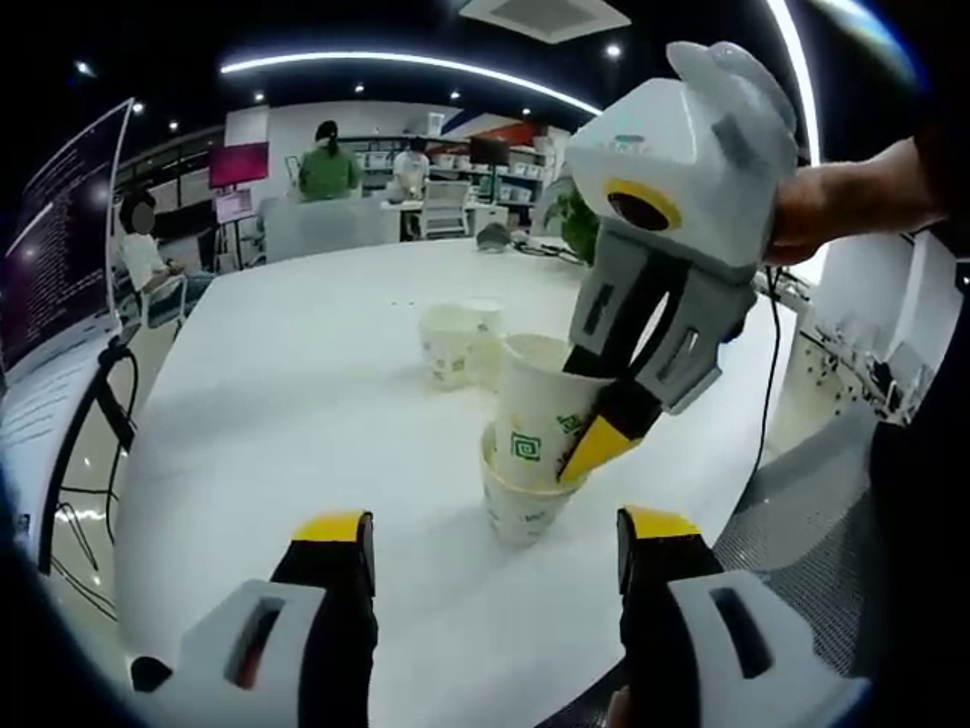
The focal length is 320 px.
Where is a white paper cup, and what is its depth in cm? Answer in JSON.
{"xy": [543, 401], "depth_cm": 15.5}
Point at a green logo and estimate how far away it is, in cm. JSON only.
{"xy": [526, 448], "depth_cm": 17.0}
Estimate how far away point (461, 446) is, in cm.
31.4
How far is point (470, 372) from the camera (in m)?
0.39
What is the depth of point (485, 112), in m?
4.36
